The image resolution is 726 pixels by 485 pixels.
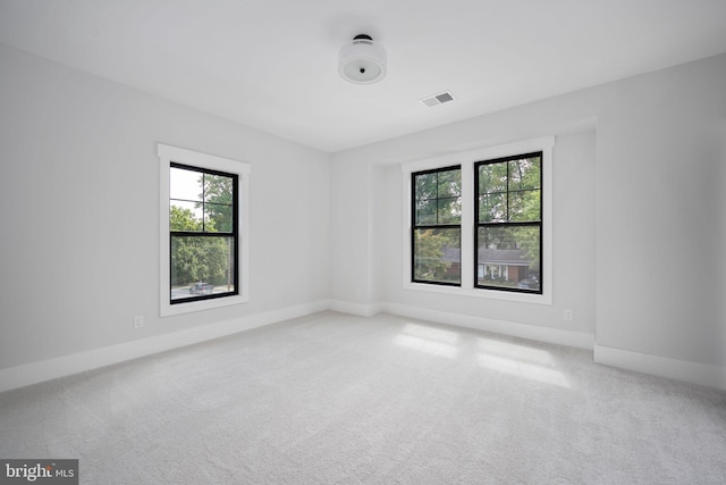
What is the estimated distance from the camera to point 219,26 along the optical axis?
2.34 m

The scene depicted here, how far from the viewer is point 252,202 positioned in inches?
173

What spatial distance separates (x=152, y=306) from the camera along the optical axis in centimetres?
342

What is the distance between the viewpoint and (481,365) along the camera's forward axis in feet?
10.2

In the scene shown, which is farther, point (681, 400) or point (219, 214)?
point (219, 214)

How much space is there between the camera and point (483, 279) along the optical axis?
439 cm

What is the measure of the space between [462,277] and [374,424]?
2786 millimetres

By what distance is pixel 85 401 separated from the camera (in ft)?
7.88

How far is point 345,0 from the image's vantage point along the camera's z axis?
2.10 metres

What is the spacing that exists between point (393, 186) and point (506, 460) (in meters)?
4.08

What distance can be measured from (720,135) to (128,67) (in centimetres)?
502

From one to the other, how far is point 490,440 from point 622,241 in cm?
232

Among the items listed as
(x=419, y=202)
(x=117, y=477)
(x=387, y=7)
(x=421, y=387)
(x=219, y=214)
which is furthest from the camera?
(x=419, y=202)

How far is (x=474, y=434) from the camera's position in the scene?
2.03 metres

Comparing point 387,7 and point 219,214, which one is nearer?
point 387,7

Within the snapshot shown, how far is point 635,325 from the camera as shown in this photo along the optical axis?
300cm

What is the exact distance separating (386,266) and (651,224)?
3324mm

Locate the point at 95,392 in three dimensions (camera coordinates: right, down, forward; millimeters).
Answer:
(-2077, 1164, 2545)

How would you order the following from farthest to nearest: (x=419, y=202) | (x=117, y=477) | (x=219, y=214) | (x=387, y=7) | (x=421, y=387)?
1. (x=419, y=202)
2. (x=219, y=214)
3. (x=421, y=387)
4. (x=387, y=7)
5. (x=117, y=477)

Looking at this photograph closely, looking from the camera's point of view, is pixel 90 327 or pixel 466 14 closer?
pixel 466 14

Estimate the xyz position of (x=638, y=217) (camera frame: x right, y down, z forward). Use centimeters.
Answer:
(251, -23, 299)

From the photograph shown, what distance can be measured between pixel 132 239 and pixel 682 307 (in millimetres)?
5097

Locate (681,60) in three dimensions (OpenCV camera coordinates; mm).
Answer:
(2692, -1536, 2770)
